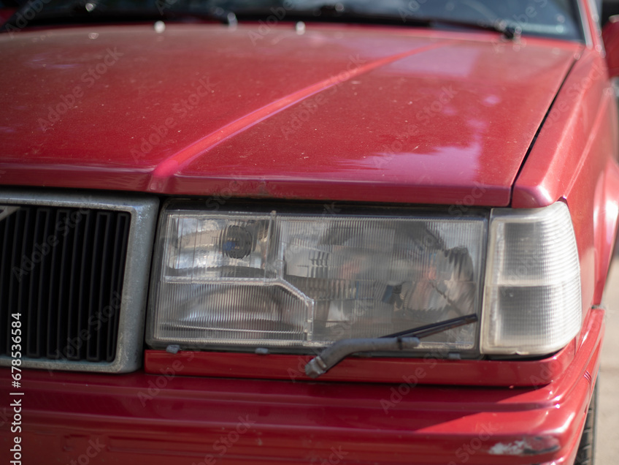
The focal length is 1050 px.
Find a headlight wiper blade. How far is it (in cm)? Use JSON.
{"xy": [380, 344], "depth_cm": 126.4}
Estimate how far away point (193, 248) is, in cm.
132.0
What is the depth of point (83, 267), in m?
1.32
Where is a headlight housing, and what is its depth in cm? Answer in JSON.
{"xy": [363, 280], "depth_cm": 131.1}
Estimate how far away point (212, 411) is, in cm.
127.5
